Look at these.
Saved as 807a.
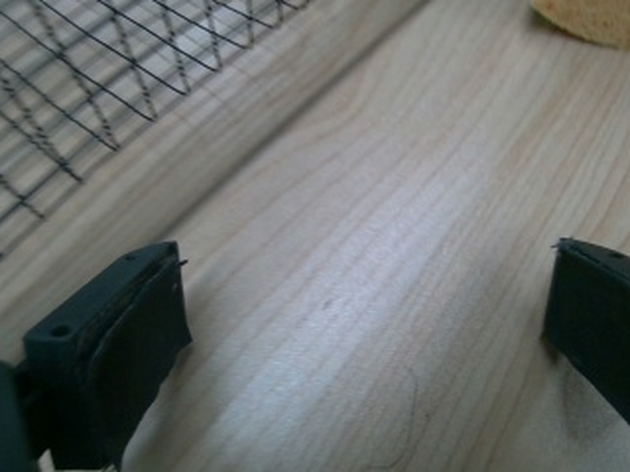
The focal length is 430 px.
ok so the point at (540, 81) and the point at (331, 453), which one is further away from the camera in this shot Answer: the point at (540, 81)
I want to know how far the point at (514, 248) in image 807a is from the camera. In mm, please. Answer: 110 millimetres
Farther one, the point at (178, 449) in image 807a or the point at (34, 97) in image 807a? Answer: the point at (34, 97) in image 807a
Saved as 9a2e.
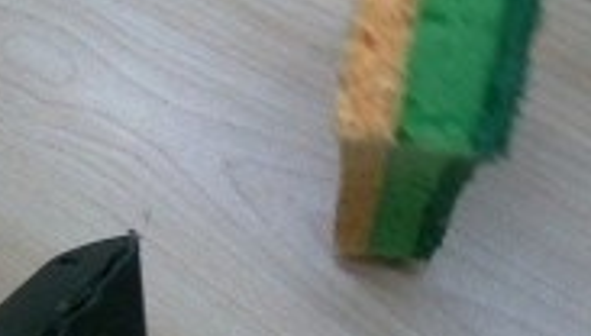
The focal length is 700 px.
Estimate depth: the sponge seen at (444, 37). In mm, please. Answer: 100 millimetres
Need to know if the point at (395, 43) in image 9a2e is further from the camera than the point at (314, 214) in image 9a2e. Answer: no
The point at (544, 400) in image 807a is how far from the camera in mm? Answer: 93 millimetres
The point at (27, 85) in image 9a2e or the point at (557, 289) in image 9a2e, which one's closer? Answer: the point at (557, 289) in image 9a2e
